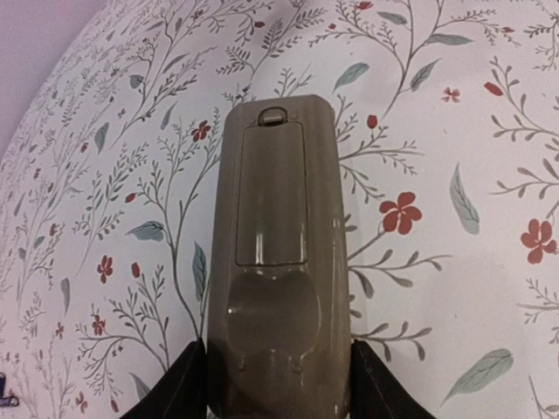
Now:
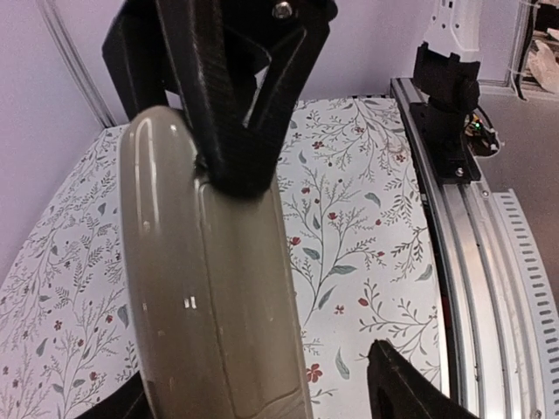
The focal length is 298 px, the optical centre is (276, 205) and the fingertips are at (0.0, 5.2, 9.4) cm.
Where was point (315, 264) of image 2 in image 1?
[401, 30]
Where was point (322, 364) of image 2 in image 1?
[422, 194]
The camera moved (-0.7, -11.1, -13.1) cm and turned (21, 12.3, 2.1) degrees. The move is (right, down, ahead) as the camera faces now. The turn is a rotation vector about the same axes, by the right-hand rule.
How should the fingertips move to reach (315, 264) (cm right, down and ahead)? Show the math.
In image 1: (401, 30)
Lens distortion: too large to triangulate
Estimated depth ≈ 32.2 cm
Right of the camera ≈ 4.3 cm
Down from the camera ≈ 6.5 cm
Offset = (right, down, depth) − fingertips = (4.3, 6.5, 32.2) − (0.0, 5.2, 9.4) = (4.3, 1.3, 22.8) cm
If I closed now, would that point be between the fingertips? no
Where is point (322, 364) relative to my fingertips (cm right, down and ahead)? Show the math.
In image 1: (422, 194)
Lens distortion: too large to triangulate
Estimated depth ≈ 25.0 cm
Right of the camera ≈ 4.3 cm
Down from the camera ≈ 14.8 cm
Offset = (right, down, depth) − fingertips = (4.3, 14.8, 25.0) − (0.0, 5.2, 9.4) = (4.3, 9.6, 15.6) cm
If I closed now, would that point be between the fingertips? no
